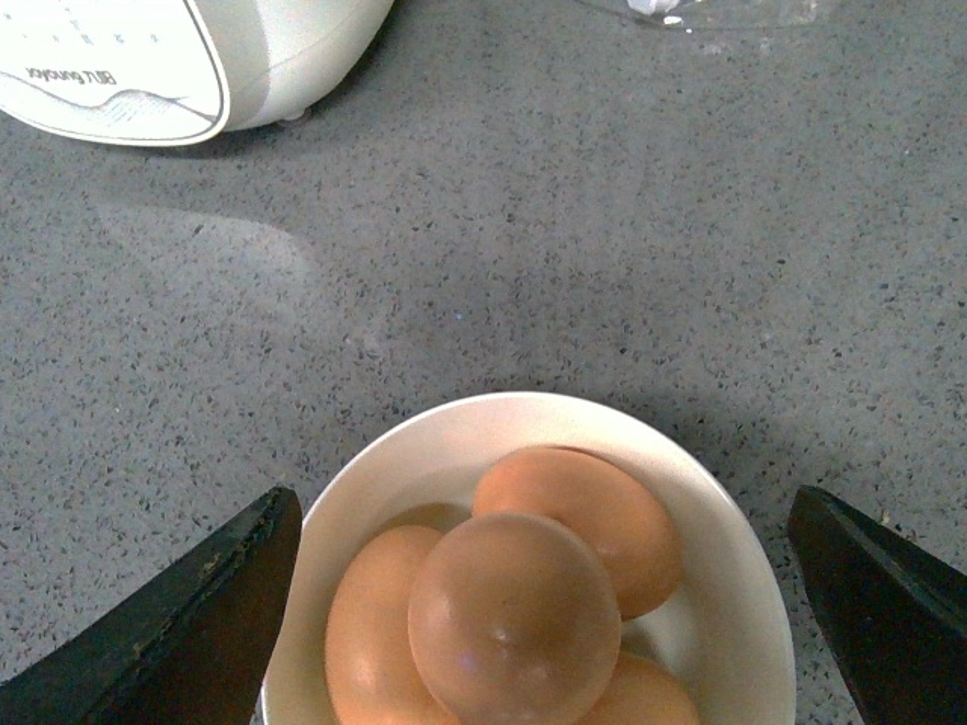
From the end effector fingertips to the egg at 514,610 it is 20 mm.
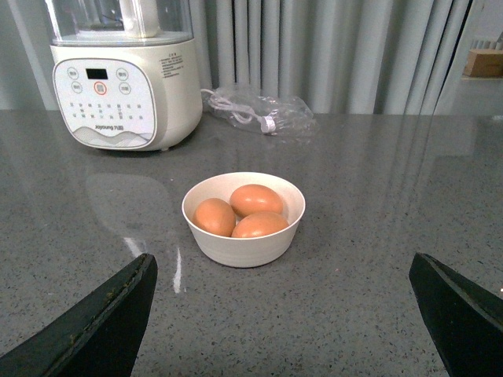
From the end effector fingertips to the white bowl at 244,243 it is 163 mm.
